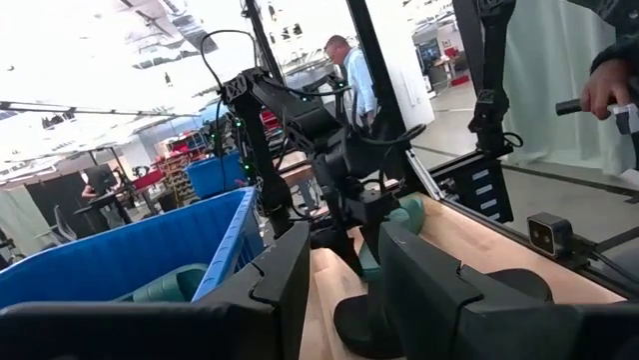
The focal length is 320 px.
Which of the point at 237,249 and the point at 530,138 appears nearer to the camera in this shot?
the point at 237,249

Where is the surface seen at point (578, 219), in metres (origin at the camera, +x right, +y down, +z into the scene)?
(1.619, 0.232, 2.017)

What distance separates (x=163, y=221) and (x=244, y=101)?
0.323m

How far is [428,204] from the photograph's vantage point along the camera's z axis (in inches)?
30.39

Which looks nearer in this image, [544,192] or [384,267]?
[384,267]

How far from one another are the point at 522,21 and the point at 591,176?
4.666 feet

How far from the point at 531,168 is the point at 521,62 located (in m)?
0.987

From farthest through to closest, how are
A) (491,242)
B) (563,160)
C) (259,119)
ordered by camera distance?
(563,160) → (259,119) → (491,242)

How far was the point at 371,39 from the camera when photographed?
31.71 inches

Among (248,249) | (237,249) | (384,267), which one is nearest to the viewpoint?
(384,267)

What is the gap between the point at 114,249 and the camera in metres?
0.598

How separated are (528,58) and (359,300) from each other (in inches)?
128.28

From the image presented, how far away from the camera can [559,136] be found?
2.878m

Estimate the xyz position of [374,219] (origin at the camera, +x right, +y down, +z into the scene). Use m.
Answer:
(0.078, 0.054, 0.478)

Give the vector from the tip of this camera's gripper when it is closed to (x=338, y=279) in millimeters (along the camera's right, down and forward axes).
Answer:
(21, 159, 485)

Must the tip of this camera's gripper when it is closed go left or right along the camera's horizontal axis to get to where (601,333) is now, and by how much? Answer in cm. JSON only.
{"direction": "right", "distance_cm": 2.1}

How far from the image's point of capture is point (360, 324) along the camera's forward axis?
16.45 inches

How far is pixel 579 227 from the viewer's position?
1.948 meters

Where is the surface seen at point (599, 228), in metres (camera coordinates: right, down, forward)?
(1.624, 0.267, 1.869)

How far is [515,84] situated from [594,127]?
0.846 meters

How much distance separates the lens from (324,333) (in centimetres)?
46.5

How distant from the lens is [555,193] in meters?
2.428

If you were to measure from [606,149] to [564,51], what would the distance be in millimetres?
824

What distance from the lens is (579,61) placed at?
7.683 feet

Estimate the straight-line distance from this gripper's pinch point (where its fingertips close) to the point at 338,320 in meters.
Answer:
0.374

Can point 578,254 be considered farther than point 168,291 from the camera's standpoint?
No

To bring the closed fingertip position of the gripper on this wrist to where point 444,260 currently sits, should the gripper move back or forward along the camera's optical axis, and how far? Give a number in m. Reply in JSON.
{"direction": "back", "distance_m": 0.033}
